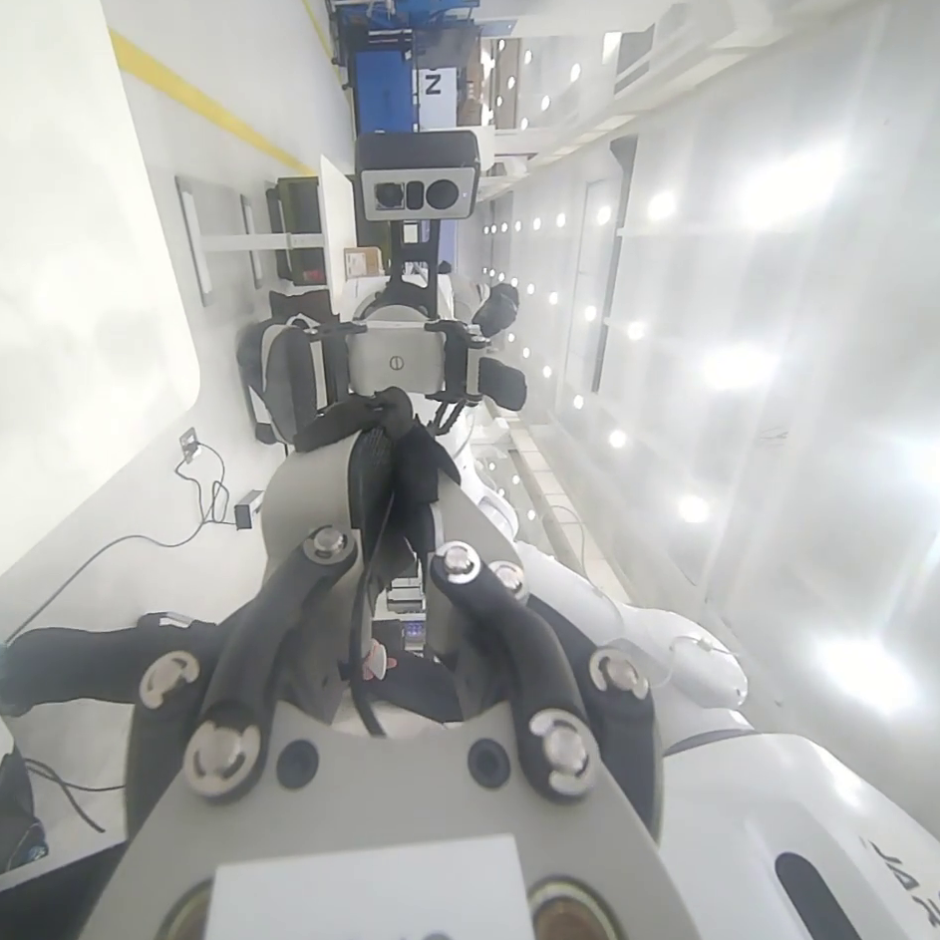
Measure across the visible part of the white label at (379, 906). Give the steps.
True size ≈ 3.4 cm
Edges: (211, 906), (527, 906)
Size in pixels = 527 - 211 = 316 px
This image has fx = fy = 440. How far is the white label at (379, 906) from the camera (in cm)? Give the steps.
Depth = focal length * true size / size in pixels = 440 * 3.4 / 316 = 4.7 cm
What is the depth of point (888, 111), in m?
3.117
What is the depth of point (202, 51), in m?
2.013
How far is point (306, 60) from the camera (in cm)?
368.5
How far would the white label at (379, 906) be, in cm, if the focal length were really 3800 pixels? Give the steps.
Depth = focal length * true size / size in pixels = 3800 * 3.4 / 316 = 40.9 cm
